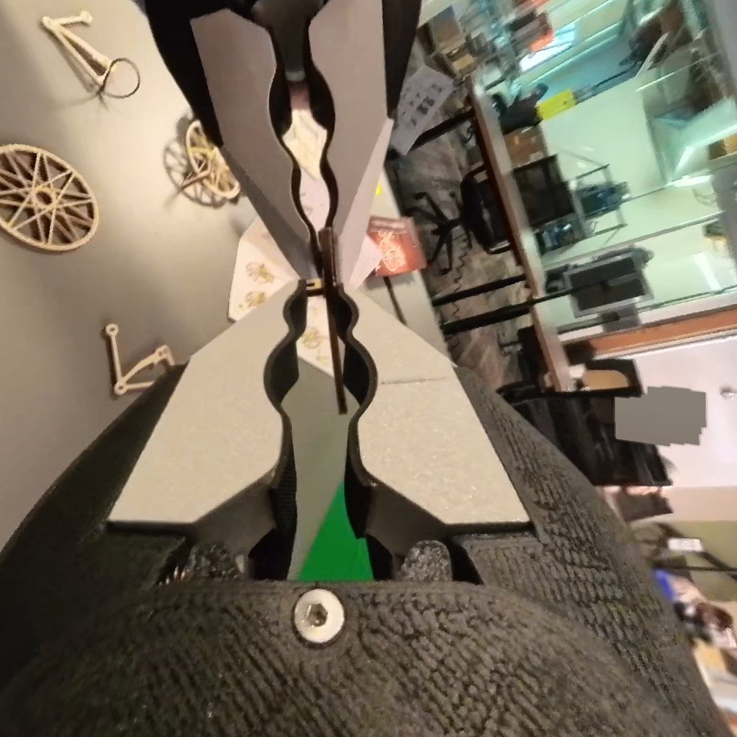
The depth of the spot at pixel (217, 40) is 5 inches.
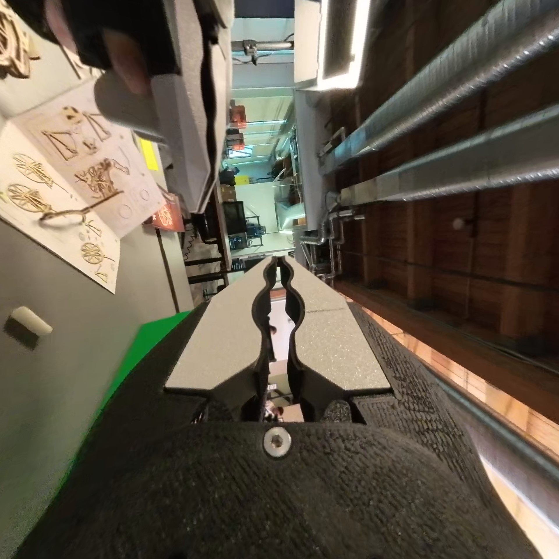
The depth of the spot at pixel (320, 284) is 4 inches.
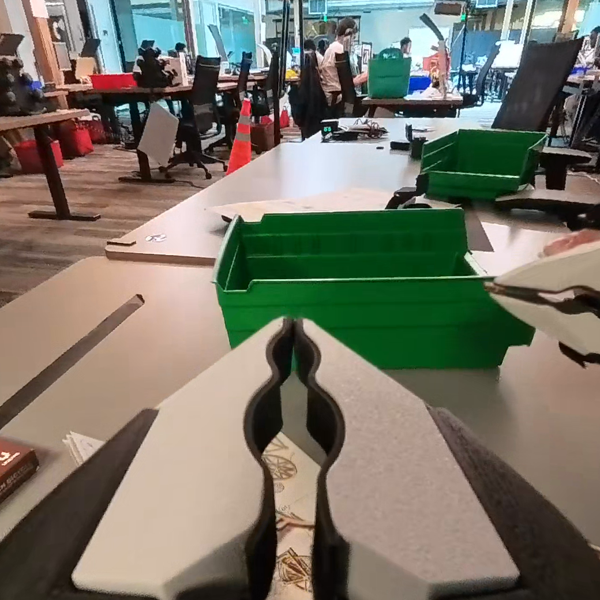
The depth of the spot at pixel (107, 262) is 30 inches.
